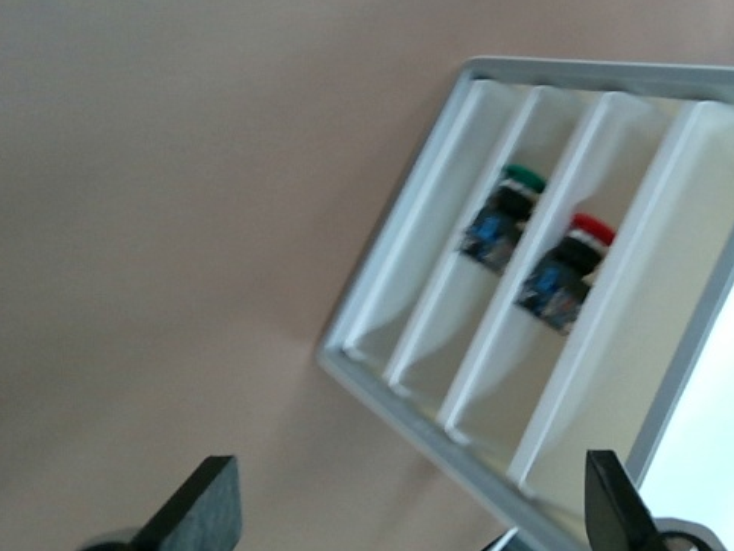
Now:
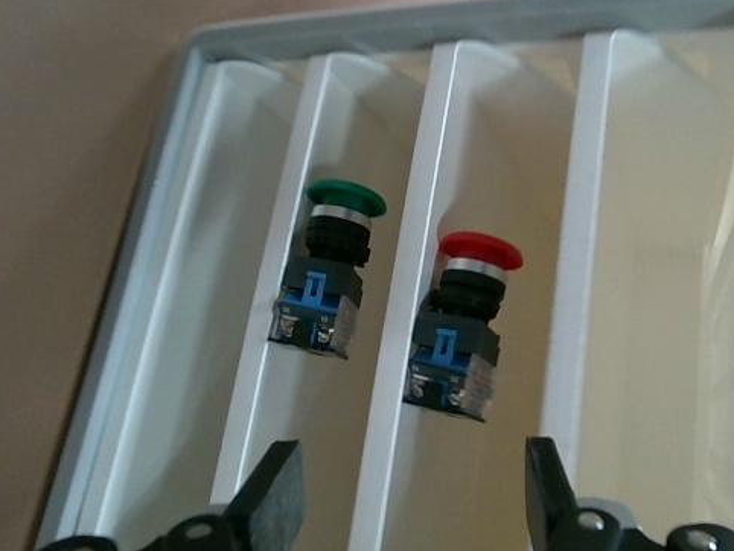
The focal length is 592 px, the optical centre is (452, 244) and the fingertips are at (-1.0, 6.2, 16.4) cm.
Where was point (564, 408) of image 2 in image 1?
[585, 327]
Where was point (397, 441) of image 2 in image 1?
[501, 322]
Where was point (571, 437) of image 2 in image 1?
[584, 344]
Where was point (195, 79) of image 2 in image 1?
[463, 89]
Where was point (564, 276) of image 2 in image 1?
[612, 251]
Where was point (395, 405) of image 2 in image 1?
[504, 302]
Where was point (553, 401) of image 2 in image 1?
[581, 321]
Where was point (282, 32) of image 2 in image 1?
[519, 67]
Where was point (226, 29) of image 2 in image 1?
[487, 60]
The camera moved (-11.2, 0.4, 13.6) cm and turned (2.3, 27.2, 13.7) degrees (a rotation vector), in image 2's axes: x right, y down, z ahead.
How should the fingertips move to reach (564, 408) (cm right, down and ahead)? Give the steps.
Match in image 1: (585, 327)
Lens distortion: small
Without the rotation = (585, 327) rotated by (-2.3, -27.2, -13.7) degrees = (320, 352)
Parallax in x = 320 - 564 = -244 px
Pixels from centre = 320 - 452 = -132 px
Depth = (focal length * move right - pixels from centre * move ahead) / parallax = (592 * (-11.2) - (-132) * 13.6) / (-244) = (-6630.4 - (-1795.2)) / (-244) = -4835.2 / (-244) = 19.8 cm
Right of the camera = (x - centre x) * depth / focal length = (564 - 452) * 19.8 / 592 = 3.7 cm
Down from the camera = (y - centre y) * depth / focal length = (408 - 244) * 19.8 / 592 = 5.5 cm
Offset = (right, down, depth) - fingertips = (3.7, 5.5, 19.8) - (-1.0, 6.2, 16.4) = (4.7, -0.7, 3.4) cm
Between the fingers? no
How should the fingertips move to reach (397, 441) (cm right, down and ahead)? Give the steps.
Match in image 1: (501, 322)
Lens distortion: small
Without the rotation = (501, 322) rotated by (-2.3, -27.2, -13.7) degrees = (232, 374)
Parallax in x = 232 - 397 = -165 px
Pixels from centre = 232 - 452 = -220 px
Depth = (focal length * move right - pixels from centre * move ahead) / parallax = (592 * (-11.2) - (-220) * 13.6) / (-165) = (-6630.4 - (-2992)) / (-165) = -3638.4 / (-165) = 22.1 cm
Right of the camera = (x - centre x) * depth / focal length = (397 - 452) * 22.1 / 592 = -2.1 cm
Down from the camera = (y - centre y) * depth / focal length = (441 - 244) * 22.1 / 592 = 7.4 cm
Offset = (right, down, depth) - fingertips = (-2.1, 7.4, 22.1) - (-1.0, 6.2, 16.4) = (-1.1, 1.2, 5.7) cm
Between the fingers? no
